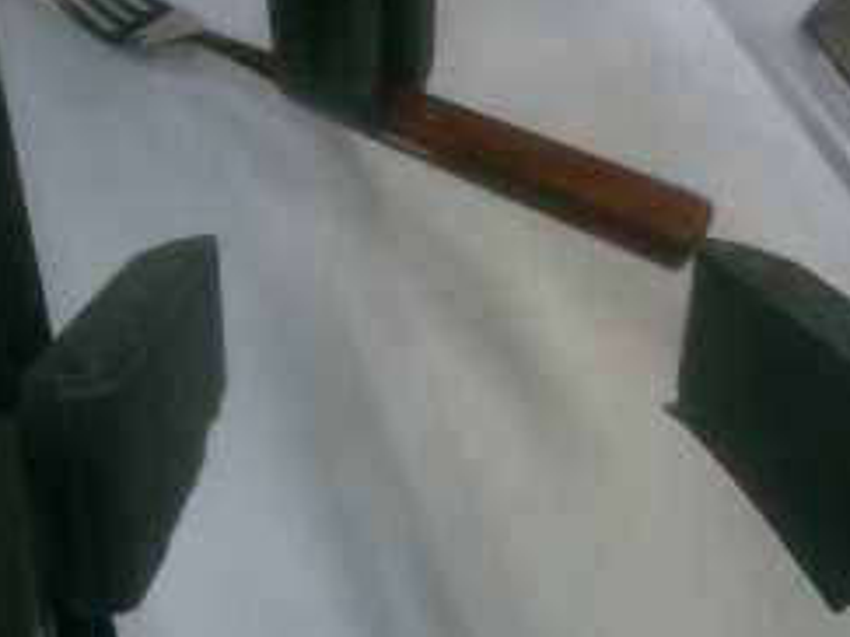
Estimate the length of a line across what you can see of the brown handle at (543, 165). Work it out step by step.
True size ≈ 1.4 cm
Opposite edges: (528, 204), (552, 142)
Size in the image = sqrt((552 - 528)^2 + (204 - 142)^2) = 66 px
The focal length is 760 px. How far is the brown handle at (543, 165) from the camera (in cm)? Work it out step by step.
Distance from the camera = focal length * true size / size in the image = 760 * 1.4 / 66 = 16.1 cm
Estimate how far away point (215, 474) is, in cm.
16.4
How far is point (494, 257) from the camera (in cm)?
19.8
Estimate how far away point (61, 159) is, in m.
0.196
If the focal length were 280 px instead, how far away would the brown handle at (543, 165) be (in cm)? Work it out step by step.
Distance from the camera = focal length * true size / size in the image = 280 * 1.4 / 66 = 5.9 cm
